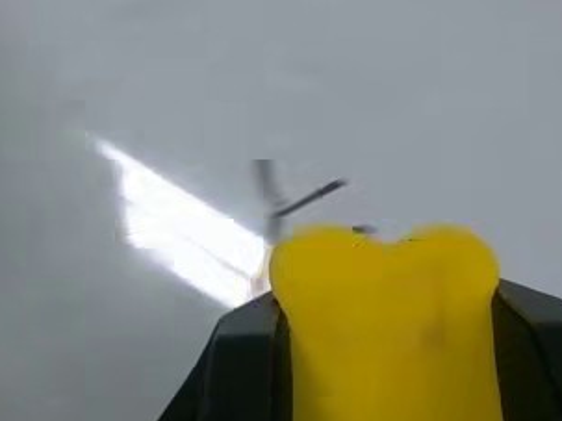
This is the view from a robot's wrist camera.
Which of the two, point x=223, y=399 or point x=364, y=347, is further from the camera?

I think point x=364, y=347.

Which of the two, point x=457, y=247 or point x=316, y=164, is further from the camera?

I think point x=316, y=164.

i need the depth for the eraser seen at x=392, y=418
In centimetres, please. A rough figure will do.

Roughly 9 cm.

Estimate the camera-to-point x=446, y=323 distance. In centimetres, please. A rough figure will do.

Maybe 9 cm.

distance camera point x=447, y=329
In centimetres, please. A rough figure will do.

9 cm, roughly.

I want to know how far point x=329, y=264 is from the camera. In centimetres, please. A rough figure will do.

Its depth is about 10 cm.

